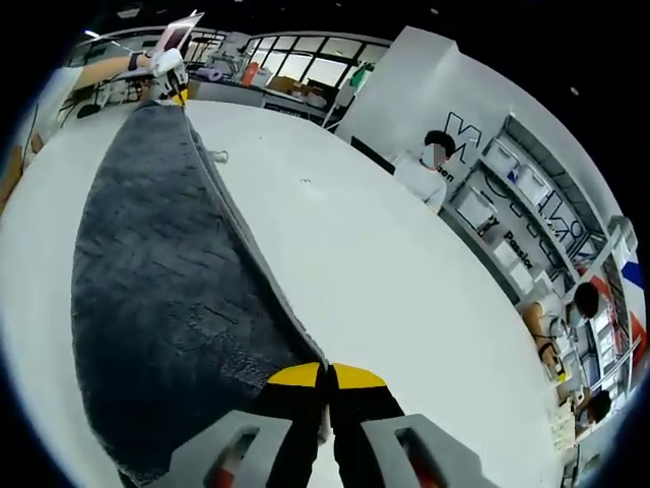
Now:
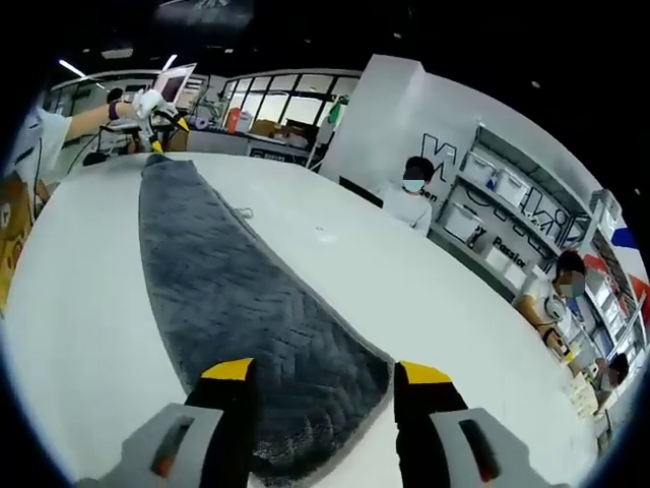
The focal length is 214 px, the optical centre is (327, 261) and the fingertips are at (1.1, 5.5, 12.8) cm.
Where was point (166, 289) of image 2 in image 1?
[87, 241]
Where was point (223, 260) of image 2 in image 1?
[162, 207]
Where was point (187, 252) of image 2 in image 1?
[126, 198]
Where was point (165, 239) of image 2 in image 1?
[111, 183]
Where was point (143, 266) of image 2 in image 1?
[82, 215]
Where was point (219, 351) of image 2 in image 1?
[107, 325]
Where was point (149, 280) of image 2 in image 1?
[80, 230]
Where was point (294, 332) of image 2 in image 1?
[208, 312]
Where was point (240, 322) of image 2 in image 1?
[145, 288]
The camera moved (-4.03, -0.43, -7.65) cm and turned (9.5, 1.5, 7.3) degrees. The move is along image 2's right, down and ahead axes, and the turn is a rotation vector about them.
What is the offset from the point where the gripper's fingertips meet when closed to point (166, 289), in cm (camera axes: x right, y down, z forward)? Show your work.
In image 1: (87, 241)
Lens distortion: too large to triangulate
Depth ~ 15.9 cm
Right of the camera ~ -15.2 cm
Down from the camera ~ 2.6 cm
Offset = (right, down, depth) - fingertips = (-15.2, 2.6, 15.9) - (1.1, 5.5, 12.8) = (-16.3, -2.9, 3.1) cm
Would the fingertips close on that exact spot? no
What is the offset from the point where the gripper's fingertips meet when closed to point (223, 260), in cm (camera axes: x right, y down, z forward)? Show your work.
In image 1: (162, 207)
Lens distortion: too large to triangulate
Depth ~ 22.7 cm
Right of the camera ~ -11.9 cm
Down from the camera ~ 0.0 cm
Offset = (right, down, depth) - fingertips = (-11.9, 0.0, 22.7) - (1.1, 5.5, 12.8) = (-13.0, -5.5, 9.9) cm
Would the fingertips close on that exact spot? no
